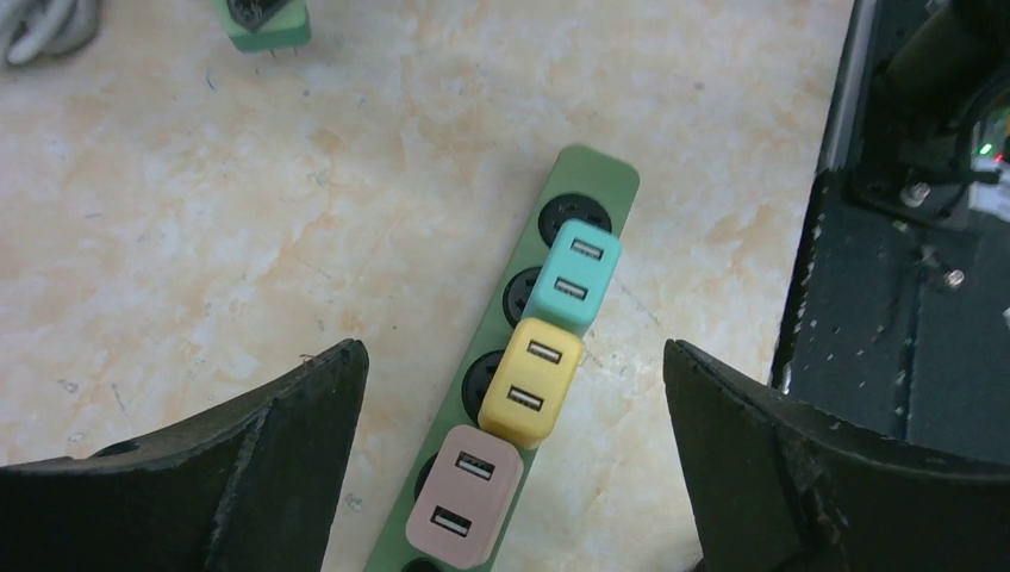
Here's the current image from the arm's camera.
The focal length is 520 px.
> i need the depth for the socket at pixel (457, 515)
162 millimetres
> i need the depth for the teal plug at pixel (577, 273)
195 millimetres
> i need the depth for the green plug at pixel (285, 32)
265 millimetres
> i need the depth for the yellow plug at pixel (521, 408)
175 millimetres
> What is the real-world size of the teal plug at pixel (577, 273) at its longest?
43 millimetres
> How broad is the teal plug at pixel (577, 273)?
25 millimetres
